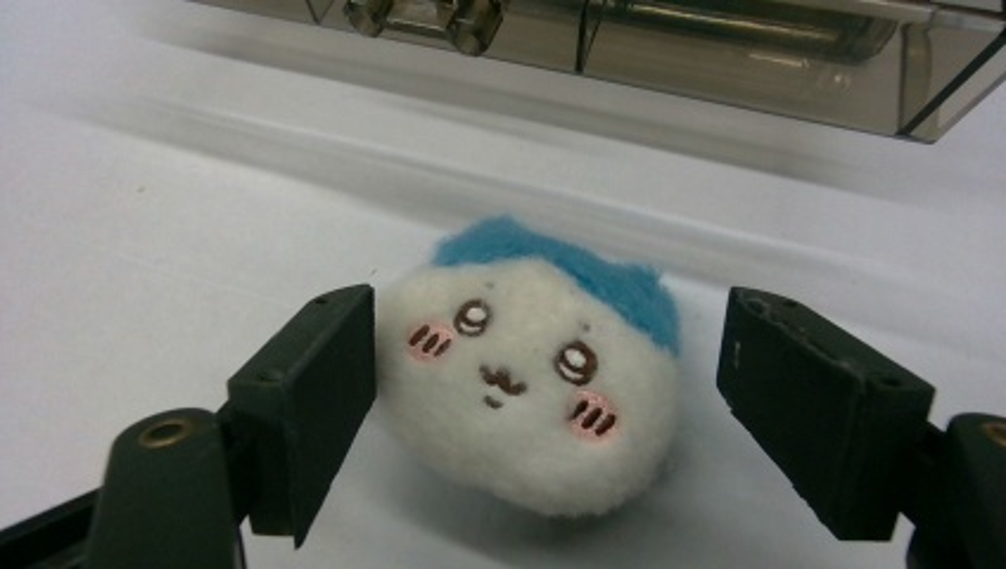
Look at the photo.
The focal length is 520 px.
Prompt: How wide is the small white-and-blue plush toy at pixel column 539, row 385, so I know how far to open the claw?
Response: approx. 6 cm

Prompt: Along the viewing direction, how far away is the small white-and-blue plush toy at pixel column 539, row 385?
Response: approx. 9 cm

